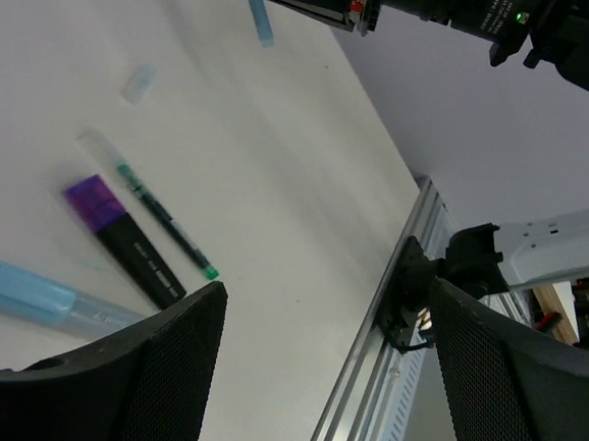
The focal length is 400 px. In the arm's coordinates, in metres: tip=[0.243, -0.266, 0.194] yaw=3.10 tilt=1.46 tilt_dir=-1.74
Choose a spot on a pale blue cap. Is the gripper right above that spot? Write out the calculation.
Pale blue cap: pixel (28, 295)
Spot straight below the gripper: (113, 364)
Gap right in the image ≈ -0.062 m
Gap up in the image ≈ 0.023 m
Image right, in the arm's axes = (cos(yaw), sin(yaw)) = (cos(3.10), sin(3.10)) = (-0.999, 0.042)
Image up, in the arm's axes = (-sin(yaw), cos(yaw)) = (-0.042, -0.999)
Move = gap right × image right + gap up × image up = -0.062 × (-0.999, 0.042) + 0.023 × (-0.042, -0.999) = (0.061, -0.026) m
Target = tip + move = (0.243, -0.266) + (0.061, -0.026) = (0.304, -0.292) m
Distance to move = √(0.061² + (-0.026)²) = 0.066 m
Lined up (within 0.02 m)? 0.066 ≥ 0.02, so no
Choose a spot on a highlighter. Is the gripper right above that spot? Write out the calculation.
Highlighter: pixel (93, 201)
Spot straight below the gripper: (113, 364)
Gap right in the image ≈ -0.047 m
Gap up in the image ≈ 0.095 m
Image right, in the arm's axes = (cos(yaw), sin(yaw)) = (cos(3.10), sin(3.10)) = (-0.999, 0.042)
Image up, in the arm's axes = (-sin(yaw), cos(yaw)) = (-0.042, -0.999)
Move = gap right × image right + gap up × image up = -0.047 × (-0.999, 0.042) + 0.095 × (-0.042, -0.999) = (0.043, -0.097) m
Target = tip + move = (0.243, -0.266) + (0.043, -0.097) = (0.286, -0.363) m
Distance to move = √(0.043² + (-0.097)²) = 0.106 m
Lined up (within 0.02 m)? 0.106 ≥ 0.02, so no
